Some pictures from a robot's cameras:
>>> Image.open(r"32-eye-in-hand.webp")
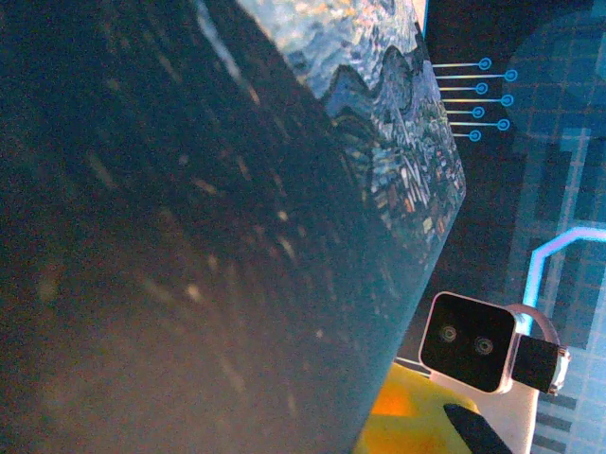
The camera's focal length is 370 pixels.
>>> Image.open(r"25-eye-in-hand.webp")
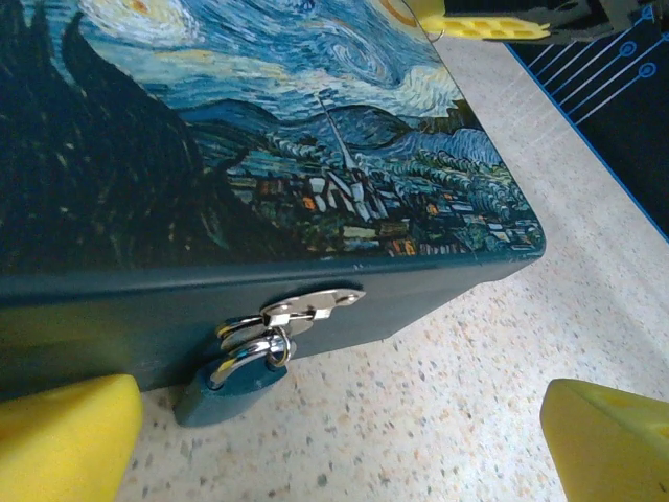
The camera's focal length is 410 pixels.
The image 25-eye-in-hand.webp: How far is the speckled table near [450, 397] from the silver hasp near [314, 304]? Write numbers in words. twelve centimetres
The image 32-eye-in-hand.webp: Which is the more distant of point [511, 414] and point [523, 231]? point [523, 231]
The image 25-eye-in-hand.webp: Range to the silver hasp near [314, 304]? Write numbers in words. eight centimetres
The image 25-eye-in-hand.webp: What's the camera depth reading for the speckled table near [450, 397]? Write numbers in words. seventeen centimetres
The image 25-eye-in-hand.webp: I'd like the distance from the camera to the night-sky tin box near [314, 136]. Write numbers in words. nine centimetres
